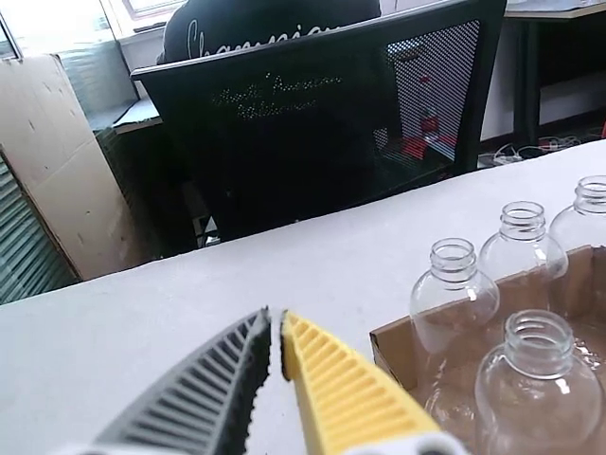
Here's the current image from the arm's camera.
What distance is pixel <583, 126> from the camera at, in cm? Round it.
219 cm.
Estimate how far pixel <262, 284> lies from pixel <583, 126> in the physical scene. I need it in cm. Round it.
238 cm.
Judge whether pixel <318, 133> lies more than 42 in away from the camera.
Nope.
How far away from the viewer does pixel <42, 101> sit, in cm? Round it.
110 cm.
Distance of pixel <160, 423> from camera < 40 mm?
Nope.
